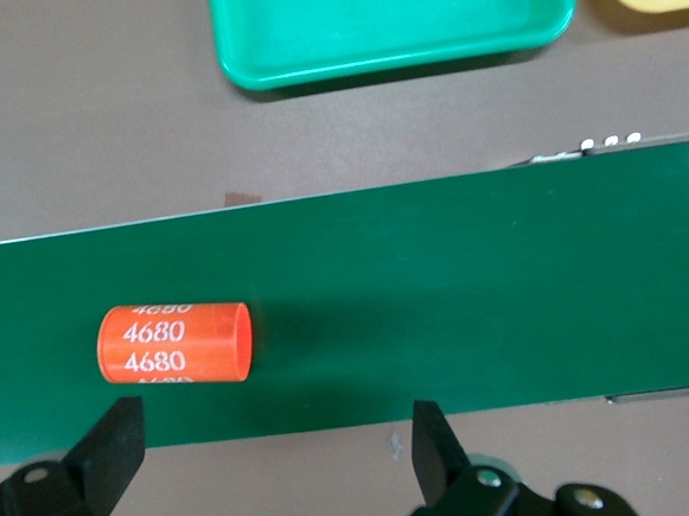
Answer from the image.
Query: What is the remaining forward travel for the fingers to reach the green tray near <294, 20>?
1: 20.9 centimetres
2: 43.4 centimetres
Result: 1
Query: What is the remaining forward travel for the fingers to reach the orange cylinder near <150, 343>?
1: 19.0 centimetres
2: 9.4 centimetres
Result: 2
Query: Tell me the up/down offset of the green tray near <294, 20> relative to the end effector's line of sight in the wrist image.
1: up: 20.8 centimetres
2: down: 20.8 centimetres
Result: 1
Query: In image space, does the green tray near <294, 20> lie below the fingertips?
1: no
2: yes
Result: 1
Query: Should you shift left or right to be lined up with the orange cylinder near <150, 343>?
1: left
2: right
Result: 1
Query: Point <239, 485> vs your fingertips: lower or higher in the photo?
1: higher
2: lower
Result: 2
